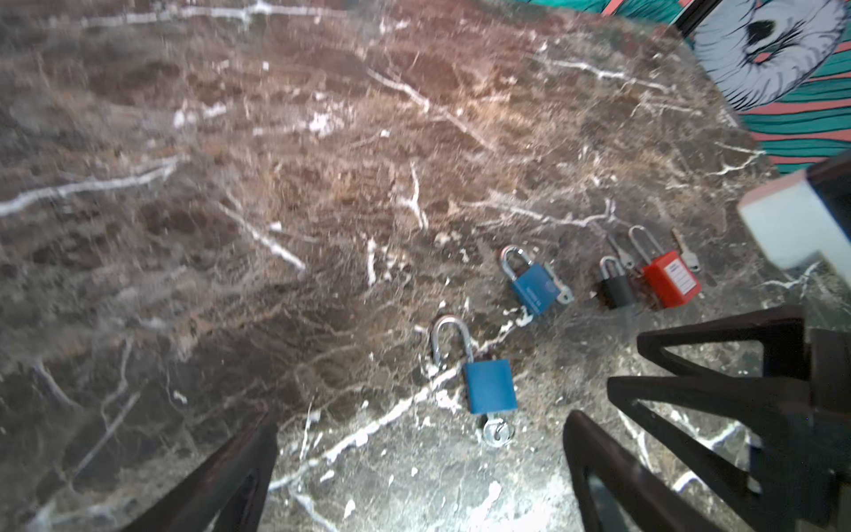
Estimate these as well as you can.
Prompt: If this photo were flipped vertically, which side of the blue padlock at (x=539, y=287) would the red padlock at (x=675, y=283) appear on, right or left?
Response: right

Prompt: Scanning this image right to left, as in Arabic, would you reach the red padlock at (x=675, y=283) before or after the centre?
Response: before

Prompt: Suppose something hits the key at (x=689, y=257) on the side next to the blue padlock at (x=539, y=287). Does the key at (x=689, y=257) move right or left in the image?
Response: right

